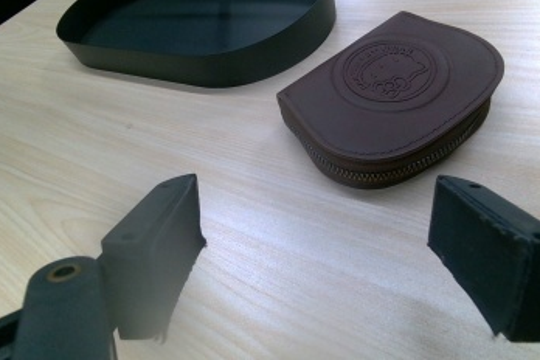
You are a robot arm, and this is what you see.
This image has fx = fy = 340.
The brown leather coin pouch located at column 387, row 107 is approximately 4.2 inches in width.
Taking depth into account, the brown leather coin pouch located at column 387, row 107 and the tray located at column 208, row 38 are 8.0 inches apart.
